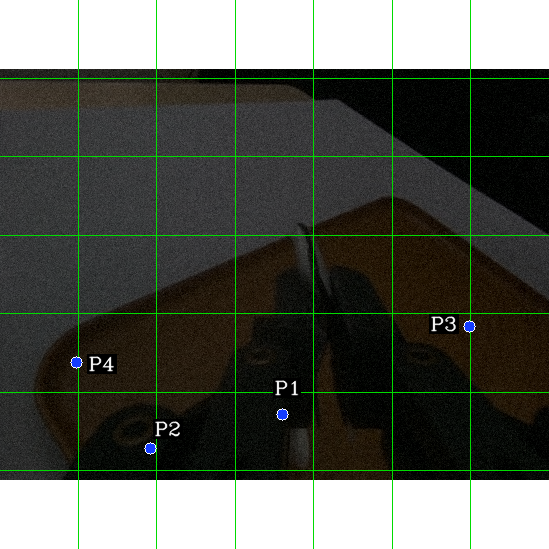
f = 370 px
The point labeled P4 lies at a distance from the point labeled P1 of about 158 millimeters.
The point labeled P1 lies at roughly 56 millimeters from the camera.
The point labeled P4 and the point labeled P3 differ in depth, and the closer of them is the point labeled P4.
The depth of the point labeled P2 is 53 millimeters.
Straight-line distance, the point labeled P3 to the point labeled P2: 298 millimeters.
